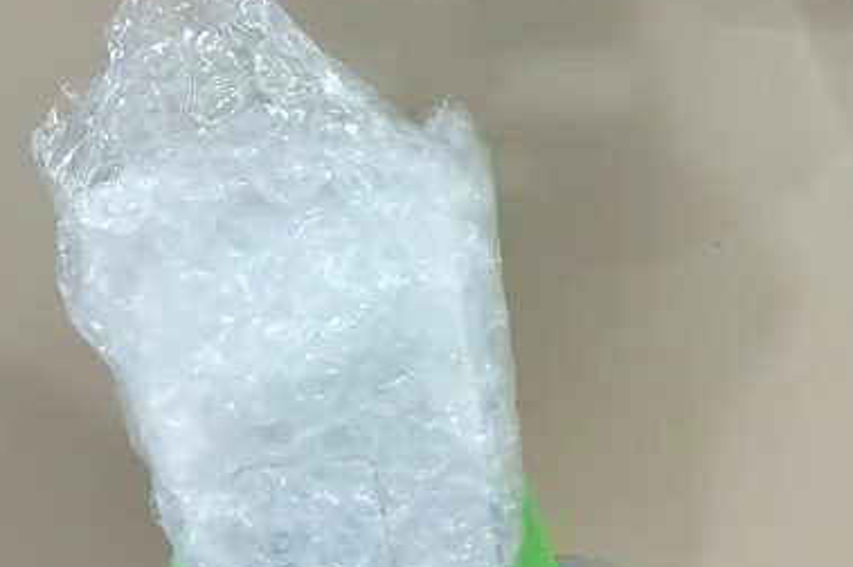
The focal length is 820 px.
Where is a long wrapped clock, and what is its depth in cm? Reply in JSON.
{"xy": [298, 410], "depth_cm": 10.5}
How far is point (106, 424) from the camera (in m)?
0.196
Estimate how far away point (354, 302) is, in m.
0.103
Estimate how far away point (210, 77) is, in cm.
9.7
